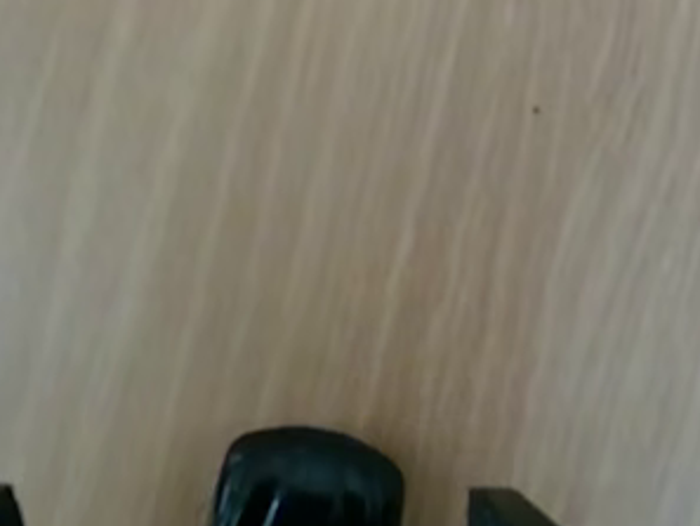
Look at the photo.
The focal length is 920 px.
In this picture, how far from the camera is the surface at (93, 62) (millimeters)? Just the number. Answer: 151
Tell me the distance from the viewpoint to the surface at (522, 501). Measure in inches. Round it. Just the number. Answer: 5
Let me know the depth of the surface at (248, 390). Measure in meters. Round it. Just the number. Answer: 0.15
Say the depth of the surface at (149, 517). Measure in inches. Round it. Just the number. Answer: 6
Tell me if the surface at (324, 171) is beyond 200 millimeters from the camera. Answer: nope
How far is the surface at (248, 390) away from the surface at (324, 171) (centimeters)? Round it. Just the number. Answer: 4
